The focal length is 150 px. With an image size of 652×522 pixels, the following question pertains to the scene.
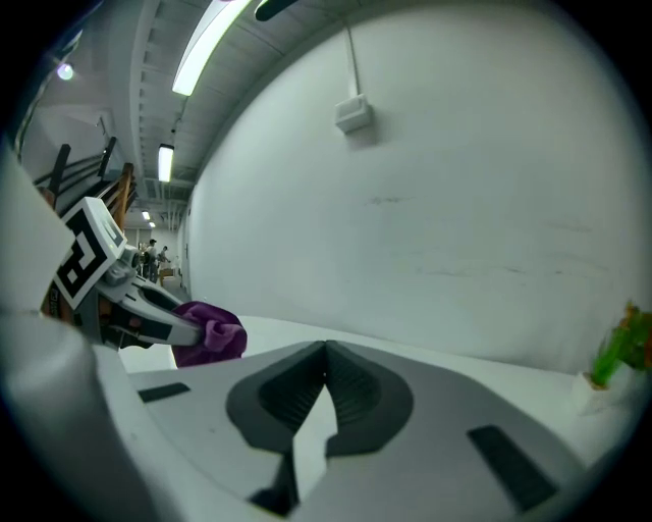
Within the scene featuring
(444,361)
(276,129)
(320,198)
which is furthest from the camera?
(276,129)

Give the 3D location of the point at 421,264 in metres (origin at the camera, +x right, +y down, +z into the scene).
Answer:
(0.188, 0.004, 0.279)

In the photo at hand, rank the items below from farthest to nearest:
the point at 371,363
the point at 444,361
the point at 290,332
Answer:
the point at 290,332
the point at 444,361
the point at 371,363

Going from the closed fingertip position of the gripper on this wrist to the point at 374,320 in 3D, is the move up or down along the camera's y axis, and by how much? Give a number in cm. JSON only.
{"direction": "down", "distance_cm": 8.2}

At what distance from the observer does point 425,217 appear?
27.0cm

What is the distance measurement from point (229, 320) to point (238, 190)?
2.891 ft

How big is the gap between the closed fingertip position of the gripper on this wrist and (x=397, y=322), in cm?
26.7

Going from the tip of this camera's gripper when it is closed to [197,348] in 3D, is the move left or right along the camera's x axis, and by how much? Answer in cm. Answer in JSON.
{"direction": "left", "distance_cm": 13.4}

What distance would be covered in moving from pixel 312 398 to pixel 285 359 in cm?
3.8

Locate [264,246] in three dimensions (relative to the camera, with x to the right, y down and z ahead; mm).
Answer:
(-256, -67, 599)

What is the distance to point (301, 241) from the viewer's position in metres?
0.472

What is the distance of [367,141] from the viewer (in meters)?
0.326

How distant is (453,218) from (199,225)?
2.201 m

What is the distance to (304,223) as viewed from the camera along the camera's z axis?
1.519 ft

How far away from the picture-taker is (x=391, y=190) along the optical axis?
1.001ft

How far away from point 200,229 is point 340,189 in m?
1.834

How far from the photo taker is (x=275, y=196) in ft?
1.810

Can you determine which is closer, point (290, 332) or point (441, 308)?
point (441, 308)

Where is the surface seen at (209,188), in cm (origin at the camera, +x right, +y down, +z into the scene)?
(-122.8, -77.8, 128.1)

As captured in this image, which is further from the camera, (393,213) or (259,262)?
(259,262)

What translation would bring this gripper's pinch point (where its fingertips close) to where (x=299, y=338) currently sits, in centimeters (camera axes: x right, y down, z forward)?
(-5.8, 12.4, 22.5)

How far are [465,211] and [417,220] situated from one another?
9.6cm

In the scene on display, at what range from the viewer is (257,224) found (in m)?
0.635

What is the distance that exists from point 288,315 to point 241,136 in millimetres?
1213

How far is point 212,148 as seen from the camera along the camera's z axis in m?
1.469

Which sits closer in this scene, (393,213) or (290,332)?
(393,213)

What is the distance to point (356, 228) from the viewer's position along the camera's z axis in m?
0.361
